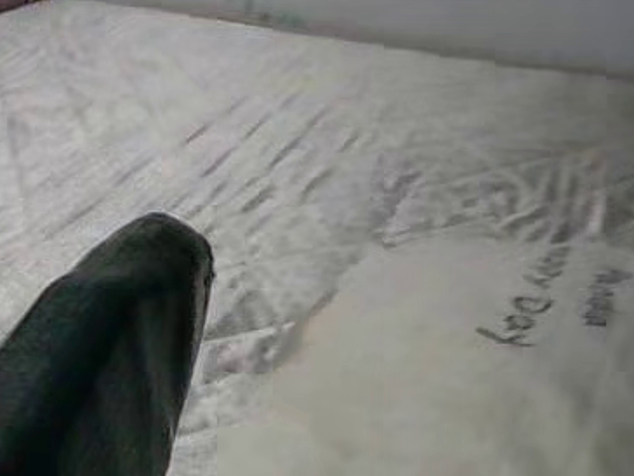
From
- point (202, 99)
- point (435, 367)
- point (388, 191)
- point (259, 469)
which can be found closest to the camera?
point (259, 469)

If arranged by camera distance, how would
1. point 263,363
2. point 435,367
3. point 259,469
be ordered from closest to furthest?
point 259,469 < point 435,367 < point 263,363

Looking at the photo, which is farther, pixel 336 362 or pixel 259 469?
pixel 336 362

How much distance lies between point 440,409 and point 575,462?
70mm

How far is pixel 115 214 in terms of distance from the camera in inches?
32.44

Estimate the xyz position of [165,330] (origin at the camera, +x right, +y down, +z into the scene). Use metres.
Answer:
(-0.017, 0.011, 0.084)

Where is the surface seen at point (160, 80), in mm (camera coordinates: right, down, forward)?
(-253, -257, 1178)

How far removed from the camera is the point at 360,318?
413 mm

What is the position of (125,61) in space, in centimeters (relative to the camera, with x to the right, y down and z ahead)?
(-32.8, -30.6, 125.4)

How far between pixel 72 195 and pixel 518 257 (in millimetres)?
573

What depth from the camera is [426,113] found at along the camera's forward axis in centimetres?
108.8

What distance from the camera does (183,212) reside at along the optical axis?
83.0 centimetres

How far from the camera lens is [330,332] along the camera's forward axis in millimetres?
402

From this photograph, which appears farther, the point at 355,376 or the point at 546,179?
the point at 546,179

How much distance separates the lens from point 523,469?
0.311m

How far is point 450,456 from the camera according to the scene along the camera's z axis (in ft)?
1.069

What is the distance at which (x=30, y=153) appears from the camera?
952 millimetres

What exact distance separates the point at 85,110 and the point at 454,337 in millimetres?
835

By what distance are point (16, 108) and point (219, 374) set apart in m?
0.660

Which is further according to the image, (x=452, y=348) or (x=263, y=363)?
(x=263, y=363)

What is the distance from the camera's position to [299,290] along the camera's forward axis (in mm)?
711

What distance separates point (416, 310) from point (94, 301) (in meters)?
0.357

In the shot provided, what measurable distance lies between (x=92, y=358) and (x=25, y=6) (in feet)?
5.378
